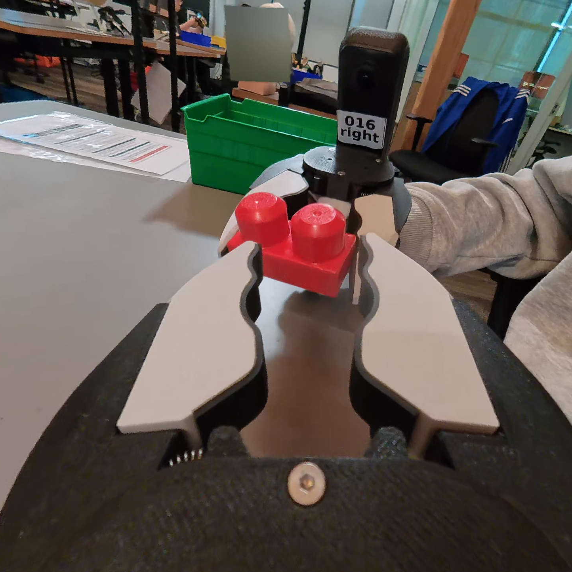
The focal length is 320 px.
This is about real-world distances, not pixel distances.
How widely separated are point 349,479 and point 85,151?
1.969ft

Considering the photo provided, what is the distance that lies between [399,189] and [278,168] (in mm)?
92

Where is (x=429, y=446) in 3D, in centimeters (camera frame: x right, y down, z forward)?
(2.9, 3.2, 6.3)

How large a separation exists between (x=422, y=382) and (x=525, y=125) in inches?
188.35

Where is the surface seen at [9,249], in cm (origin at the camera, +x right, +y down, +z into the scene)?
(-24.0, -3.4, 30.1)

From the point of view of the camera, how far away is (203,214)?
412 millimetres

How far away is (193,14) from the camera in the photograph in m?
3.743

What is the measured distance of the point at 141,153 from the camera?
53.8 cm

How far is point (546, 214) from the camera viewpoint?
1.018 ft

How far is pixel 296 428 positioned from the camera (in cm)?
20.9

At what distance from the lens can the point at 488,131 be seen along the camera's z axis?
1.935m

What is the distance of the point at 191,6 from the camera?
466.5cm

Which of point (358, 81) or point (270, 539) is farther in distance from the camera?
point (358, 81)

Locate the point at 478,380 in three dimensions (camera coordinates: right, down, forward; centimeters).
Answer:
(4.3, 2.0, 6.8)

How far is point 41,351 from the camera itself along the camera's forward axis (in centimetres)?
22.7

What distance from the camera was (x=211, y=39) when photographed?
13.680 ft

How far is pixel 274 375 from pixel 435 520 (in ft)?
0.641

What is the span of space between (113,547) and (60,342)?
225mm

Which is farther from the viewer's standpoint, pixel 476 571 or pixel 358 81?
pixel 358 81

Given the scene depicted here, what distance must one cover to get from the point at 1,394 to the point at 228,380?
0.657 feet
